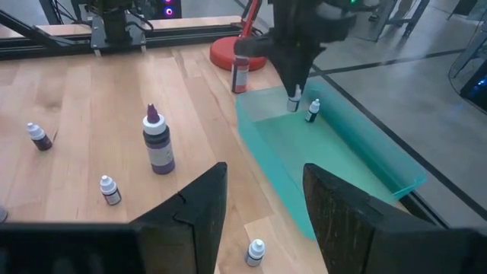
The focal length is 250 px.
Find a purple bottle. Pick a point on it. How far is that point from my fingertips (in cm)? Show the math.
Where the fingertips would meet: at (266, 178), depth: about 10.9 cm
Purple bottle: at (156, 129), depth: about 31.5 cm
Ahead = object depth - fingertip depth = 31.5 - 10.9 = 20.6 cm
Right of the fingertips: about -12.0 cm
Down from the fingertips: about -2.7 cm
Distance = sqrt(ahead^2 + right^2 + down^2) = sqrt(20.6^2 + (-12.0)^2 + (-2.7)^2) = 24.0 cm
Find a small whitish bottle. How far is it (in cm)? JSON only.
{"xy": [110, 192], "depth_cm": 31.5}
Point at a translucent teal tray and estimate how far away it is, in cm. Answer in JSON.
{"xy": [340, 143], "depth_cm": 45.4}
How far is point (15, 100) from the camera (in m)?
0.462
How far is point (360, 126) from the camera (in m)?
0.416
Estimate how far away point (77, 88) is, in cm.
50.5
